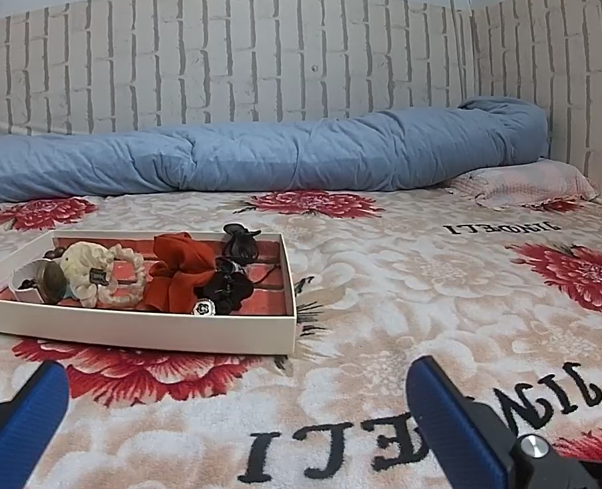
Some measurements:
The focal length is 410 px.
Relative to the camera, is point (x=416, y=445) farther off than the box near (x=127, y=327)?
No.
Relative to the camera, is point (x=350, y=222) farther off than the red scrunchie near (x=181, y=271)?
Yes.
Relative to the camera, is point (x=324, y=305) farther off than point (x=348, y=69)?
No.
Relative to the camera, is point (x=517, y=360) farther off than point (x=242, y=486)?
Yes.
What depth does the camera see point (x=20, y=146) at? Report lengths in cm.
87.5 centimetres.
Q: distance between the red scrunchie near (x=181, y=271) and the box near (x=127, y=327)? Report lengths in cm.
7.2 centimetres.
